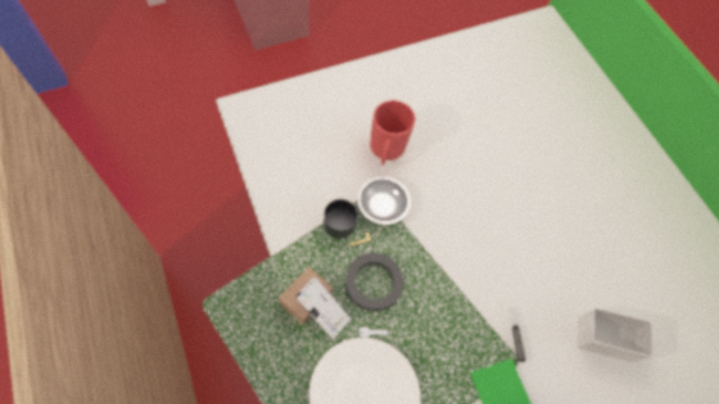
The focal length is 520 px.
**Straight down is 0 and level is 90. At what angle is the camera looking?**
about 27°

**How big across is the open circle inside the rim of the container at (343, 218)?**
about 68 mm

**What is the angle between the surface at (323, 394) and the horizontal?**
about 18°

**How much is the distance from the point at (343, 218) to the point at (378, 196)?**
about 92 mm

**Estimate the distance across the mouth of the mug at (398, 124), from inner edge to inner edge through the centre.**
about 82 mm

